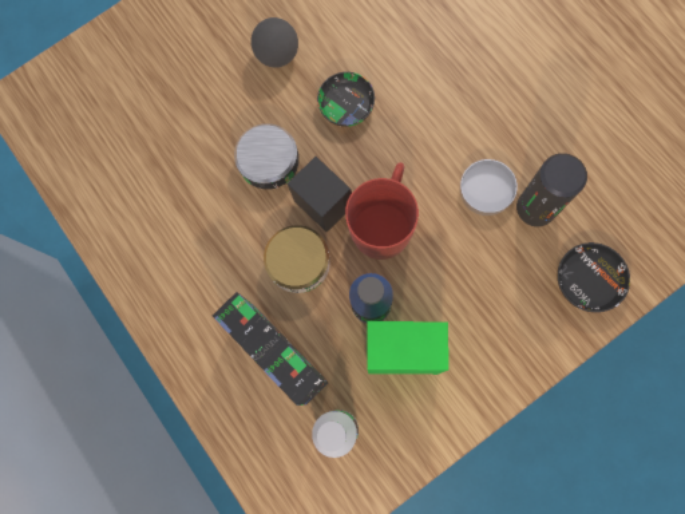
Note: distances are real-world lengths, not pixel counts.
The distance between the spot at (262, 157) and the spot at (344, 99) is 14.7 cm.
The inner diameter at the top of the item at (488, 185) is 7.1 cm.
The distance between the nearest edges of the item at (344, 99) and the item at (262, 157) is 5.3 cm.
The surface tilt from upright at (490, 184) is 90 degrees.
